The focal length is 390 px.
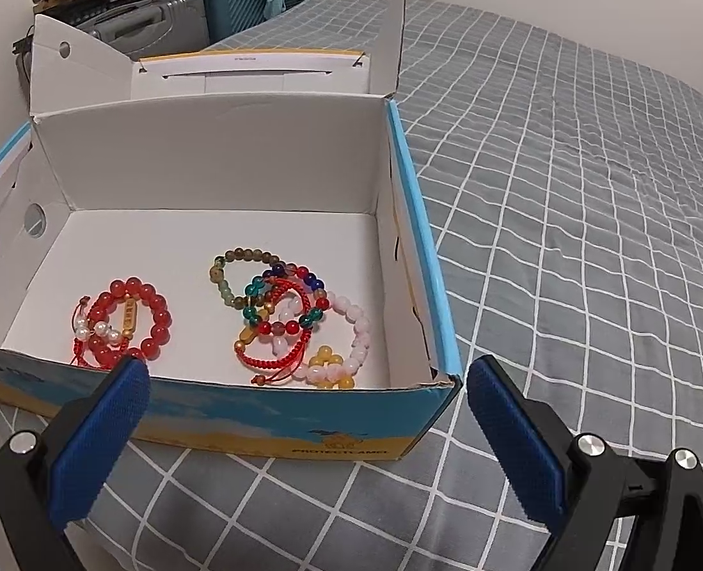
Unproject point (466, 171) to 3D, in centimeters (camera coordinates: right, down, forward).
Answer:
(13.7, -13.0, 43.4)

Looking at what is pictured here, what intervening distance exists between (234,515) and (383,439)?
10.0 cm

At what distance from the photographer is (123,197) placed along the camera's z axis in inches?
13.21

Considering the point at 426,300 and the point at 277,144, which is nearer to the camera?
the point at 426,300

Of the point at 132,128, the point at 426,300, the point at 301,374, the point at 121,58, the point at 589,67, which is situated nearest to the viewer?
the point at 426,300

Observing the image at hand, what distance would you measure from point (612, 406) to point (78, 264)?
0.47 meters

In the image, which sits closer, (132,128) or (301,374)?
(301,374)

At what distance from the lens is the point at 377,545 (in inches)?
7.40

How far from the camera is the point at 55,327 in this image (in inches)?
10.14

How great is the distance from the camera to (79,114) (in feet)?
0.85

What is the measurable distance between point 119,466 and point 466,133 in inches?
21.53

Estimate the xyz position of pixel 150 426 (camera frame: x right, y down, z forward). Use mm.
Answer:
(-107, 80, 186)

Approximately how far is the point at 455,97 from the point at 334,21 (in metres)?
0.51

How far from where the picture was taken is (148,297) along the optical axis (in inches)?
10.74

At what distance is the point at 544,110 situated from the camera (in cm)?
60.6

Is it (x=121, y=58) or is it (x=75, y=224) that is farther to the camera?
(x=121, y=58)

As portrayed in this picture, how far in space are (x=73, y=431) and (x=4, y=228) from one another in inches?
11.94

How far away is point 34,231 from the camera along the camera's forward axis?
11.14 inches

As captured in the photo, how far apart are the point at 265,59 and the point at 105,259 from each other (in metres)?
0.34

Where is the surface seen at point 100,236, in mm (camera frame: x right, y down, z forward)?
(-241, -43, 323)

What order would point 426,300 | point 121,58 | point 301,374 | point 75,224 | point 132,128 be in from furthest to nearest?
1. point 121,58
2. point 75,224
3. point 132,128
4. point 301,374
5. point 426,300

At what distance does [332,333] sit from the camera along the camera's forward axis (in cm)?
27.9

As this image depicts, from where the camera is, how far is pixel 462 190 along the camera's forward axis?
403 mm
